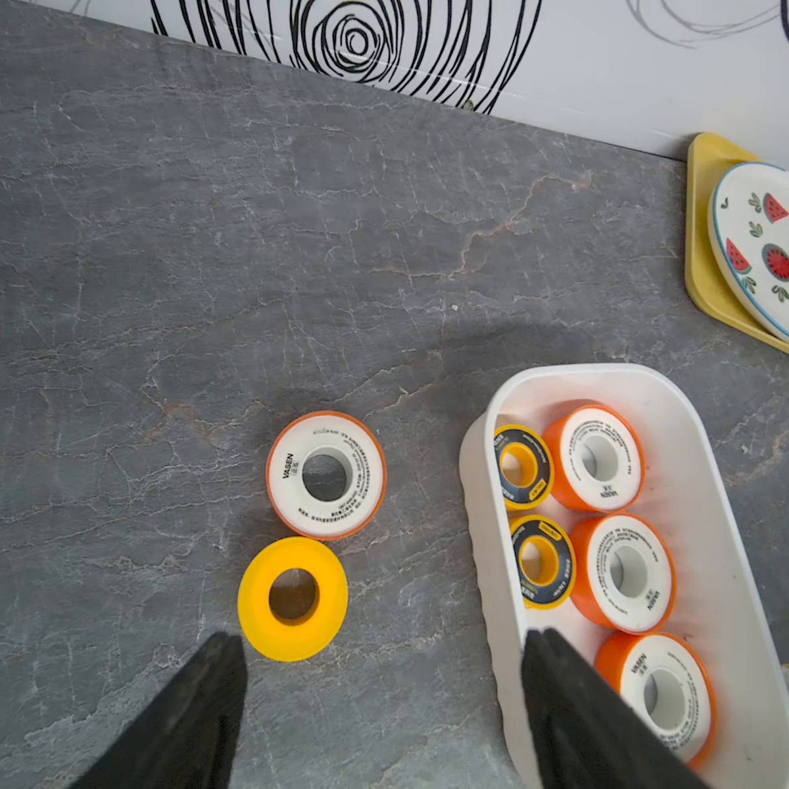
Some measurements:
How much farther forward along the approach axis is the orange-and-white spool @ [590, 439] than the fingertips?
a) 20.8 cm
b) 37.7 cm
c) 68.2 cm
a) 20.8 cm
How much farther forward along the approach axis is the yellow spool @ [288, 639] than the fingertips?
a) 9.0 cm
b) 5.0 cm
a) 9.0 cm
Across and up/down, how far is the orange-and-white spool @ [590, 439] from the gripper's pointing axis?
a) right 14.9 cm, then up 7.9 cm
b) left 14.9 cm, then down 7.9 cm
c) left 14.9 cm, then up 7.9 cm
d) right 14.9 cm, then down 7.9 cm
d) right 14.9 cm, then down 7.9 cm
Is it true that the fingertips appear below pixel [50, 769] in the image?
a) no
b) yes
a) no
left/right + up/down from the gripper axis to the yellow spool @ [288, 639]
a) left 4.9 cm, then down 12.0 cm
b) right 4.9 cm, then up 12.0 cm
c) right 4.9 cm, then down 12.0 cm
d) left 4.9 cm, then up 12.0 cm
a) left 4.9 cm, then down 12.0 cm
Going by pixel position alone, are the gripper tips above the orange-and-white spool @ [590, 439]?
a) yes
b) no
b) no
